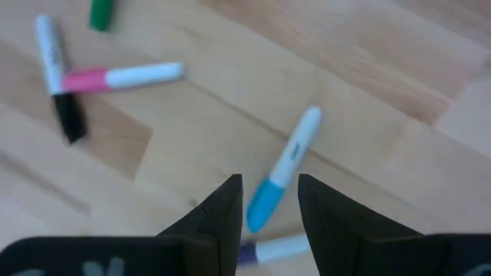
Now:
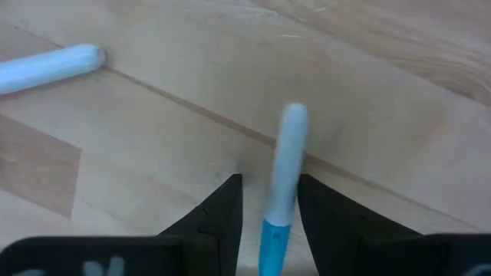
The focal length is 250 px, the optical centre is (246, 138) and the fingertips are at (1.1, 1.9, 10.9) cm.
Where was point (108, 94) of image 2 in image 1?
[181, 95]
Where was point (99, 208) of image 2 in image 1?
[155, 175]
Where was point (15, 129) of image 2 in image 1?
[112, 112]
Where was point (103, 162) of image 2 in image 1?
[166, 141]
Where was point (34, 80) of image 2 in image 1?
[139, 81]
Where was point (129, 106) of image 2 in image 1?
[193, 104]
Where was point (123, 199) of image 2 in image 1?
[175, 170]
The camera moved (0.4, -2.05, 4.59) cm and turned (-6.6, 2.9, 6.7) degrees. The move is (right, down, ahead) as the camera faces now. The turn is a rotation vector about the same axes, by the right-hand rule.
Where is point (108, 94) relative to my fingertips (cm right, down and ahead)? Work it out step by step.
Match in image 1: (181, 95)
Lens distortion: small
Corrected for the turn = (181, 95) rotated by (6.6, -2.9, -6.7) degrees = (159, 73)
Disparity in x = 159 − 108 = 51 px
Pixels from centre = 159 − 246 = -87 px
Depth = (focal length × move right − pixels from centre × move ahead) ÷ disparity = (250 × 0.4 − (-87) × 4.59) ÷ 51 = (100 − (-399.33)) ÷ 51 = 499.33 ÷ 51 = 9.8 cm
Right of the camera = (x − centre x) × depth ÷ focal length = (108 − 246) × 9.8 ÷ 250 = -5.4 cm
Down from the camera = (y − centre y) × depth ÷ focal length = (94 − 138) × 9.8 ÷ 250 = -1.7 cm
From the fingertips = (right, down, depth) − fingertips = (-5.4, -1.7, 9.8) − (1.1, 1.9, 10.9) = (-6.5, -3.6, -1.1) cm
Between the fingers? no
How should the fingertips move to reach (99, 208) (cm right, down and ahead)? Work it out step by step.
Match in image 1: (155, 175)
Lens distortion: small
Corrected for the turn = (155, 175) rotated by (6.6, -2.9, -6.7) degrees = (145, 158)
Disparity in y = 158 − 208 = -50 px
Pixels from centre = 158 − 138 = 20 px
Depth = (focal length × move down − pixels from centre × move ahead) ÷ disparity = (250 × (-2.05) − 20 × 4.59) ÷ (-50) = (-512.5 − 91.8) ÷ (-50) = -604.3 ÷ (-50) = 12.1 cm
Right of the camera = (x − centre x) × depth ÷ focal length = (99 − 246) × 12.1 ÷ 250 = -7.1 cm
Down from the camera = (y − centre y) × depth ÷ focal length = (208 − 138) × 12.1 ÷ 250 = 3.4 cm
From the fingertips = (right, down, depth) − fingertips = (-7.1, 3.4, 12.1) − (1.1, 1.9, 10.9) = (-8.2, 1.5, 1.2) cm
Between the fingers? no
